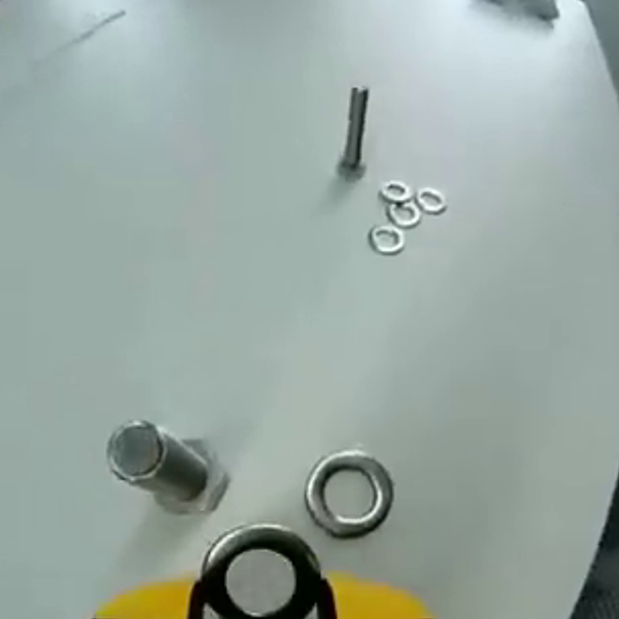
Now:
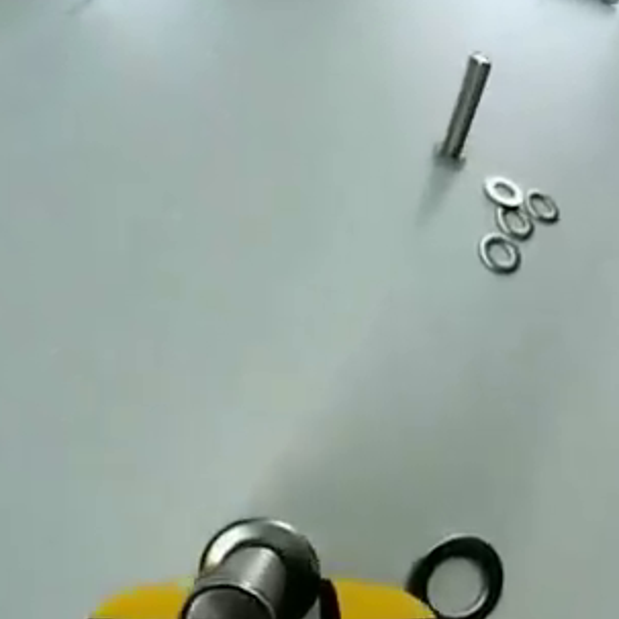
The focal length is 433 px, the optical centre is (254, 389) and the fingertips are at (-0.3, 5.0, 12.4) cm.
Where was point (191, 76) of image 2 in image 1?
[156, 111]
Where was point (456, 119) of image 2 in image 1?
[351, 136]
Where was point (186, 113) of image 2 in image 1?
[151, 143]
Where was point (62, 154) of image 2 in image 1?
[49, 178]
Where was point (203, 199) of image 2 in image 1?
[160, 213]
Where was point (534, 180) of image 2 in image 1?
[425, 181]
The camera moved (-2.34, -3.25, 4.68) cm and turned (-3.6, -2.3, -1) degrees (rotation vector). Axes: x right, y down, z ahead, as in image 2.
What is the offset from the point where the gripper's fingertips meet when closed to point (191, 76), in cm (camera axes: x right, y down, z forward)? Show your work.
Match in image 1: (156, 111)
Lens distortion: too large to triangulate
Estimated depth ~ 20.2 cm
Right of the camera ~ -3.7 cm
Down from the camera ~ -18.2 cm
Offset = (right, down, depth) - fingertips = (-3.7, -18.2, 20.2) - (-0.3, 5.0, 12.4) = (-3.4, -23.2, 7.8) cm
Between the fingers? no
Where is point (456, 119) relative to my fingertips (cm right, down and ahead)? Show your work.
Match in image 1: (351, 136)
Lens distortion: too large to triangulate
Estimated depth ~ 14.2 cm
Right of the camera ~ 8.5 cm
Down from the camera ~ -11.4 cm
Offset = (right, down, depth) - fingertips = (8.5, -11.4, 14.2) - (-0.3, 5.0, 12.4) = (8.8, -16.4, 1.8) cm
Between the fingers? no
